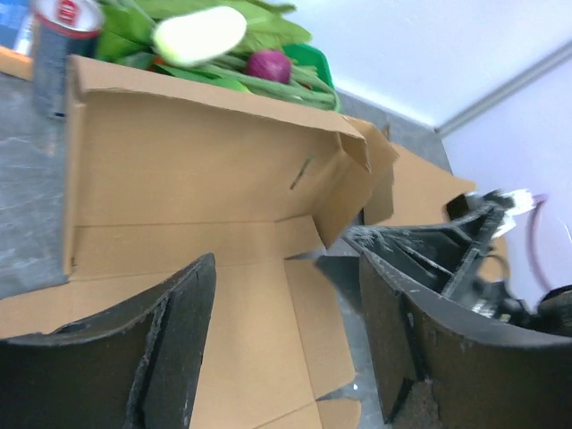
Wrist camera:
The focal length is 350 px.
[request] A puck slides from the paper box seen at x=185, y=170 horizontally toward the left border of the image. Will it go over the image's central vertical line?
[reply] no
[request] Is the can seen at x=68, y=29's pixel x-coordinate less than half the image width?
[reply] yes
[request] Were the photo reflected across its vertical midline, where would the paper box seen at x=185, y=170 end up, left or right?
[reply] right
